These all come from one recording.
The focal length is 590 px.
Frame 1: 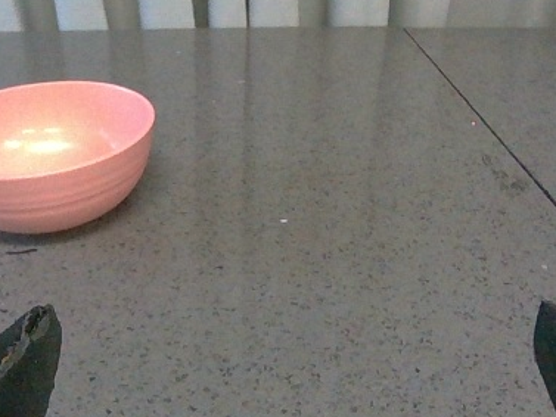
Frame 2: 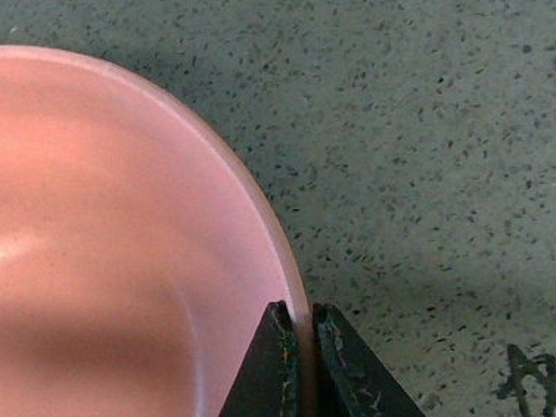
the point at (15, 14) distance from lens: 8.7 in.
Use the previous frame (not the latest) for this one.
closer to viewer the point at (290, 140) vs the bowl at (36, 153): The bowl at (36, 153).
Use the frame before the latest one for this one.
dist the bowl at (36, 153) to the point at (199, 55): 10.8 in.
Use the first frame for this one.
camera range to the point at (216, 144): 17.3 in.
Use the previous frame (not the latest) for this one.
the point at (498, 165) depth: 16.5 in.
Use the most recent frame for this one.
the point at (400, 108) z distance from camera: 7.9 in.
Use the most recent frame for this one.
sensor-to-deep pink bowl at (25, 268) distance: 5.8 in.
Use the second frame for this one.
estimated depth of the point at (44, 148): 5.3 in.
